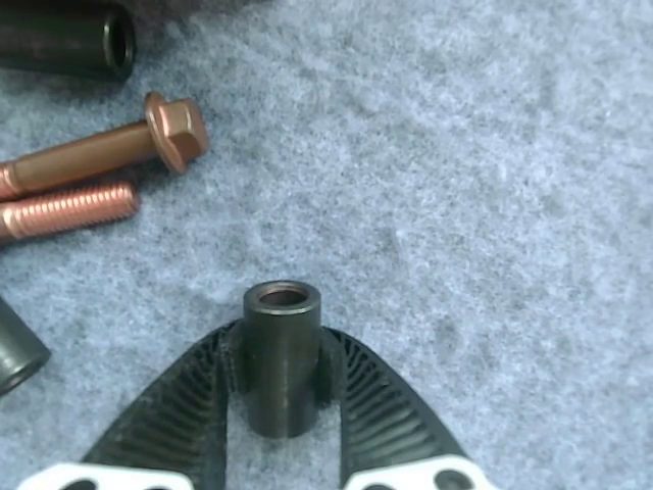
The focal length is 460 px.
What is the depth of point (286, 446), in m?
0.133
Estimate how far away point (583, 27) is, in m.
0.136
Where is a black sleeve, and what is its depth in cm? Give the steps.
Pixel: (280, 358)
Endpoints: (275, 281), (289, 438)
Span in pixels = √((289 − 275)² + (438 − 281)²) = 158 px
True span ≈ 3.7 cm
Distance = focal length × true span ÷ span in pixels = 460 × 3.7 ÷ 158 = 10.8 cm
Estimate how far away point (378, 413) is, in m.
0.090
